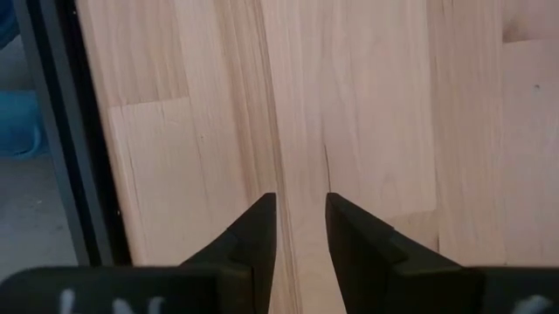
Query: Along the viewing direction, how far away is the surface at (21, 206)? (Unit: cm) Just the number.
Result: 15.6
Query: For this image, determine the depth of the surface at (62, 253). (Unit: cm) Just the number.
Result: 15.7
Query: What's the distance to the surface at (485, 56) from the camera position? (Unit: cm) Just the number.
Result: 16.6
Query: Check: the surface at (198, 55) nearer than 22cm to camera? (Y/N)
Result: Y
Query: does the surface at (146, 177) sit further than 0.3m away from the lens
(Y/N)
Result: N
